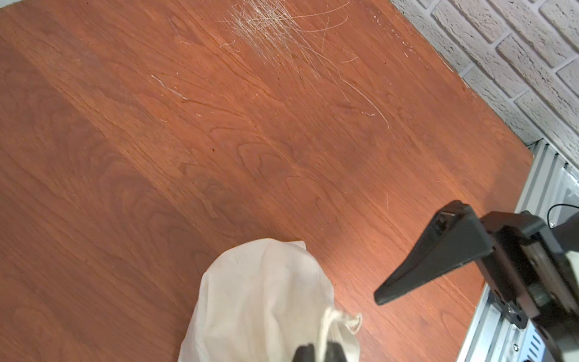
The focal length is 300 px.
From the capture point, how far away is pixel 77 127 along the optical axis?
1.230 ft

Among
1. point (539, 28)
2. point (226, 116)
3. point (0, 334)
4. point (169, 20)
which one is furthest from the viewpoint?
point (539, 28)

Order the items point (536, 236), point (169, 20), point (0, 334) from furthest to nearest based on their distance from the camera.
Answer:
point (169, 20)
point (0, 334)
point (536, 236)

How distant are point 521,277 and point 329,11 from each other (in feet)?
1.728

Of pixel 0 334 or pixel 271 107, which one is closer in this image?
pixel 0 334

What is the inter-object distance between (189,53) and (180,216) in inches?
8.77

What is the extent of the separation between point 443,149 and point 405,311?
0.277m

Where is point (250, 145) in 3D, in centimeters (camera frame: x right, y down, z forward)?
(-5.1, -4.5, 42.3)

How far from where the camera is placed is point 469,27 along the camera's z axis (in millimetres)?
593

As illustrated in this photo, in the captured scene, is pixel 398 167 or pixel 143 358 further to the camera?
pixel 398 167

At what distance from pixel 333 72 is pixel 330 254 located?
11.30 inches

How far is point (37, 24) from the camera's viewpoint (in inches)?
15.95

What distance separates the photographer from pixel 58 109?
376mm

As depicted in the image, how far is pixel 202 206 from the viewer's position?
0.378 m

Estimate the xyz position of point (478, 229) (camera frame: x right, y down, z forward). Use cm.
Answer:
(10.7, 2.6, 16.0)

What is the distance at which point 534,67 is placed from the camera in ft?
1.818

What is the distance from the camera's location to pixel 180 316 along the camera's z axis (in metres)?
0.332

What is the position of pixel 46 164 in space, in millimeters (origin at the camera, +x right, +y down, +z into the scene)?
(-256, -16, 352)

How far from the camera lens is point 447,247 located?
0.170m

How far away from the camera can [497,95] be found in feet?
2.064

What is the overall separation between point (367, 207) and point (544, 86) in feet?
1.540

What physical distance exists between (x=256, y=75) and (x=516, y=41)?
1.676 ft

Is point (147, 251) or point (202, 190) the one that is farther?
point (202, 190)
